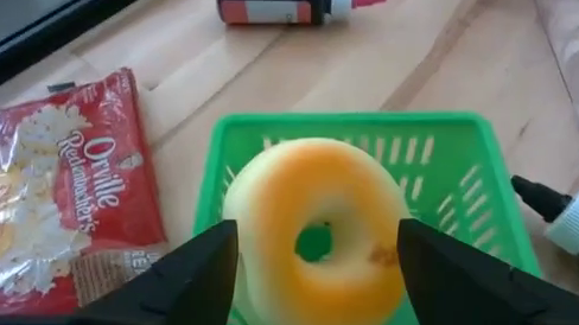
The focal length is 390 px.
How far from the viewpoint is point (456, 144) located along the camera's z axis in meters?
0.157

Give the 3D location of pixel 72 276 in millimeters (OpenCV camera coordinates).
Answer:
(-93, 49, 163)

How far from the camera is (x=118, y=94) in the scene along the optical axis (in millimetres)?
228

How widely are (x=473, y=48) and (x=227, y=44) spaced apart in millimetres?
170

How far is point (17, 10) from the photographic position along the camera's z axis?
1.858m

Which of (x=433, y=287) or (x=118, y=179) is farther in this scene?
(x=118, y=179)

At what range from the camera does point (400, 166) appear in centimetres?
16.9

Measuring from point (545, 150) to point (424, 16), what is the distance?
132 mm

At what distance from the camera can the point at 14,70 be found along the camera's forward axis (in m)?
0.273

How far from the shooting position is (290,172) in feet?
0.434

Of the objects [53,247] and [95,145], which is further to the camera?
[95,145]

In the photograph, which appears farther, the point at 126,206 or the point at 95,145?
the point at 95,145

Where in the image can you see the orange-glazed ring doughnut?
[316,243]

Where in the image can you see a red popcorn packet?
(46, 205)

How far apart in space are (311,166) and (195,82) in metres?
0.149

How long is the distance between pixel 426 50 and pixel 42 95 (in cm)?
26.2

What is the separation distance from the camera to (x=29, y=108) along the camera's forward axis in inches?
8.79

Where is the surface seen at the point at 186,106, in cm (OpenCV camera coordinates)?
(-6.5, -3.6, 24.3)

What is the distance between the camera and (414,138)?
160mm
